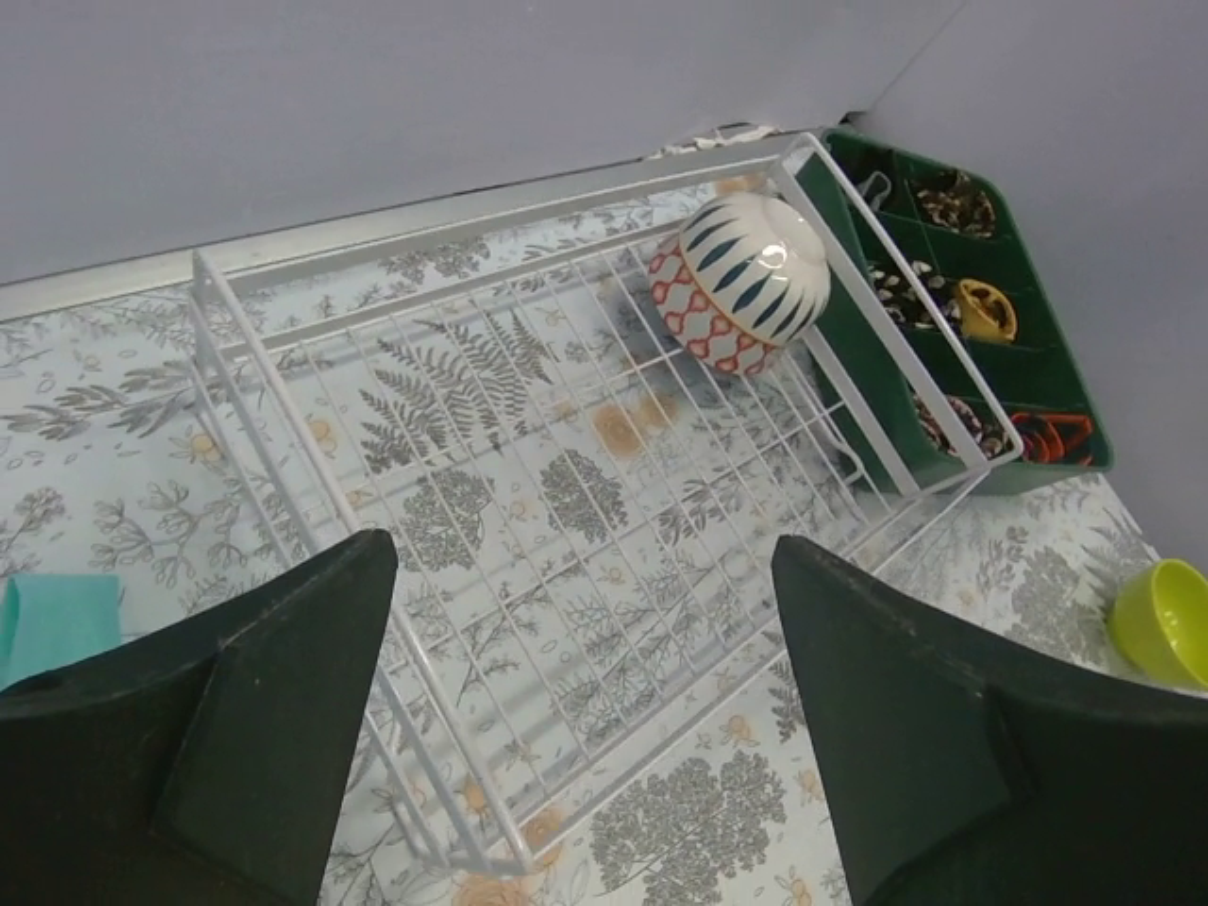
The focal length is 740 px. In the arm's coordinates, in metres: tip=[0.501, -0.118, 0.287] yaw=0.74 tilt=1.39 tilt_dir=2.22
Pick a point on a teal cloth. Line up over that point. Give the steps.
Teal cloth: pixel (57, 618)
Spot straight below the gripper: (358, 728)
Error right in the picture ≈ -0.130 m
Error up in the picture ≈ 0.029 m
Picture right, in the arm's axes = (cos(yaw), sin(yaw)) = (cos(0.74), sin(0.74)) = (0.738, 0.674)
Picture up, in the arm's axes = (-sin(yaw), cos(yaw)) = (-0.674, 0.738)
Move = error right · picture right + error up · picture up = -0.130 · (0.738, 0.674) + 0.029 · (-0.674, 0.738) = (-0.115, -0.066) m
New position = tip + move = (0.501, -0.118) + (-0.115, -0.066) = (0.386, -0.184) m
Distance to move = √((-0.115)² + (-0.066)²) = 0.133 m
Already lined up (within 0.02 m)? 0.133 ≥ 0.02, so no
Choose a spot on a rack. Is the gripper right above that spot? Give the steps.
Rack: pixel (586, 495)
Spot straight below the gripper: (358, 728)
Error right in the picture ≈ 0.119 m
Error up in the picture ≈ 0.148 m
Picture right, in the arm's axes = (cos(yaw), sin(yaw)) = (cos(0.74), sin(0.74)) = (0.738, 0.674)
Picture up, in the arm's axes = (-sin(yaw), cos(yaw)) = (-0.674, 0.738)
Move = error right · picture right + error up · picture up = 0.119 · (0.738, 0.674) + 0.148 · (-0.674, 0.738) = (-0.012, 0.189) m
New position = tip + move = (0.501, -0.118) + (-0.012, 0.189) = (0.489, 0.071) m
Distance to move = √((-0.012)² + 0.189²) = 0.189 m
Lined up (within 0.02 m)? 0.189 ≥ 0.02, so no
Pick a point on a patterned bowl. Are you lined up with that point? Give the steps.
Patterned bowl: pixel (740, 282)
Spot straight below the gripper: (358, 728)
Error right in the picture ≈ 0.173 m
Error up in the picture ≈ 0.258 m
Picture right, in the arm's axes = (cos(yaw), sin(yaw)) = (cos(0.74), sin(0.74)) = (0.738, 0.674)
Picture up, in the arm's axes = (-sin(yaw), cos(yaw)) = (-0.674, 0.738)
Move = error right · picture right + error up · picture up = 0.173 · (0.738, 0.674) + 0.258 · (-0.674, 0.738) = (-0.046, 0.307) m
New position = tip + move = (0.501, -0.118) + (-0.046, 0.307) = (0.455, 0.189) m
Distance to move = √((-0.046)² + 0.307²) = 0.310 m
Lined up (within 0.02 m)? 0.310 ≥ 0.02, so no
